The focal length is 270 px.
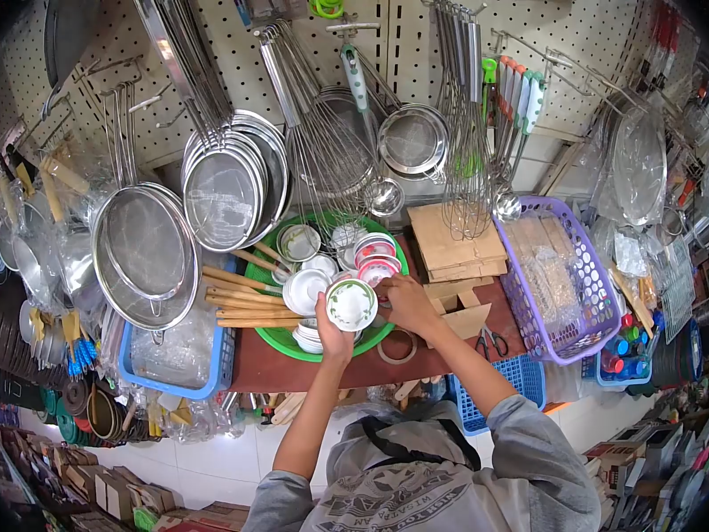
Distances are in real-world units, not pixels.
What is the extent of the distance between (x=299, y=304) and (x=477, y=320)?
1.216 feet

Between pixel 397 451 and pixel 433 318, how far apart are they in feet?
0.786

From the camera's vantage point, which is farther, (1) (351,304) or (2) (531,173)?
(2) (531,173)

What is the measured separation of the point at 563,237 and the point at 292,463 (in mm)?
874

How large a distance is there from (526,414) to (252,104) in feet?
2.110

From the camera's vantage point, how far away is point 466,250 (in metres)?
0.562

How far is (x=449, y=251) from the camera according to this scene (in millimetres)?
564

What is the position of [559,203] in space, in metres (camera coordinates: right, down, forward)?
(0.630, -0.192, 0.647)

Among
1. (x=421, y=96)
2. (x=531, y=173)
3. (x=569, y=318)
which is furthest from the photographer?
(x=531, y=173)

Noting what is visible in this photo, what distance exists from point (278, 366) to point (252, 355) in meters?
0.075

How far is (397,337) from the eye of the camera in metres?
0.622

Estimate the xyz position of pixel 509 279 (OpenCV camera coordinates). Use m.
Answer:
(0.395, 0.035, 0.615)

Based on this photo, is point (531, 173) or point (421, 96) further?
point (531, 173)

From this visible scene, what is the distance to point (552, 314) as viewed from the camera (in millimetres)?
516

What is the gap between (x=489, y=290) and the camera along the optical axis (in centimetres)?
68.0

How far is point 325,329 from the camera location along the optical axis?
0.424 metres

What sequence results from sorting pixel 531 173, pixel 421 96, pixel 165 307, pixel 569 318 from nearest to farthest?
pixel 165 307 → pixel 421 96 → pixel 569 318 → pixel 531 173

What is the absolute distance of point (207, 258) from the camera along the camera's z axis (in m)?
0.556

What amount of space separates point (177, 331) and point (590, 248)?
3.759 ft

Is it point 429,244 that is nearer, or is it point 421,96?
point 421,96

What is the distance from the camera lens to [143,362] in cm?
50.4

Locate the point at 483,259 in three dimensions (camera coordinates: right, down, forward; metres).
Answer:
(0.289, -0.016, 0.564)

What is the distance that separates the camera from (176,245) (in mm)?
330
